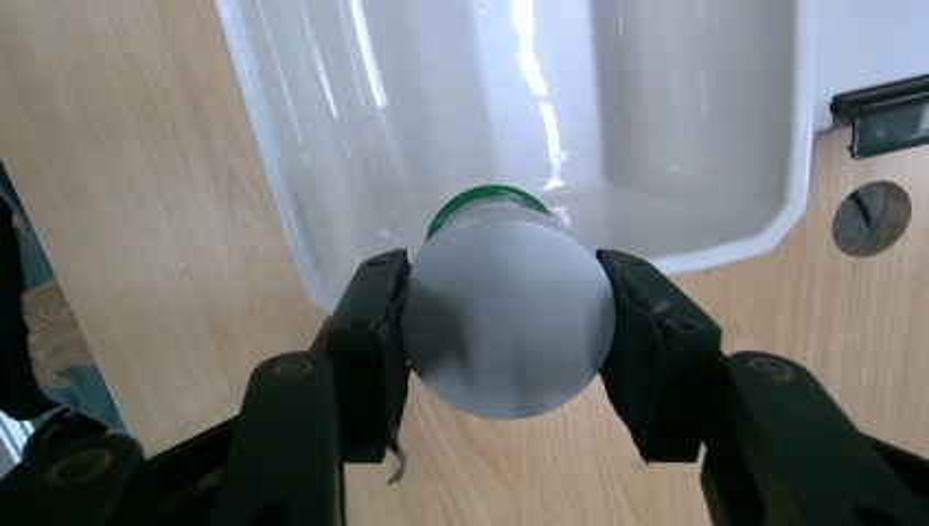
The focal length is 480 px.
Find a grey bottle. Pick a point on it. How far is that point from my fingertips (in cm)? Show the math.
Where the fingertips would meet: pixel (501, 290), depth ≈ 11.2 cm
Grey bottle: pixel (505, 323), depth ≈ 8.7 cm
Ahead = object depth - fingertip depth = 8.7 - 11.2 = -2.5 cm
Right of the fingertips ≈ -0.1 cm
Down from the fingertips ≈ 0.5 cm
Total distance = √(ahead² + right² + down²) = √((-2.5)² + (-0.1)² + 0.5²) = 2.6 cm
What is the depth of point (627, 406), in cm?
8.4
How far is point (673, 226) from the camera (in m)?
0.208
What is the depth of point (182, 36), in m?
0.255
